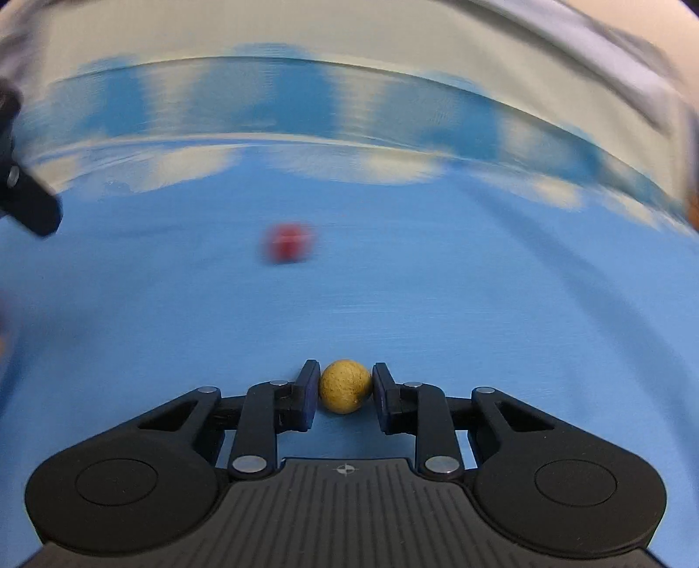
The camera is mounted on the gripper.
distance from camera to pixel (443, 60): 41 centimetres
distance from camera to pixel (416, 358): 19 centimetres
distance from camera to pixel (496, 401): 8 centimetres
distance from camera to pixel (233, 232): 28 centimetres
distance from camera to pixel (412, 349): 19 centimetres
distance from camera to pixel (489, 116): 47 centimetres
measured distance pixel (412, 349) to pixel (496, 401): 11 centimetres
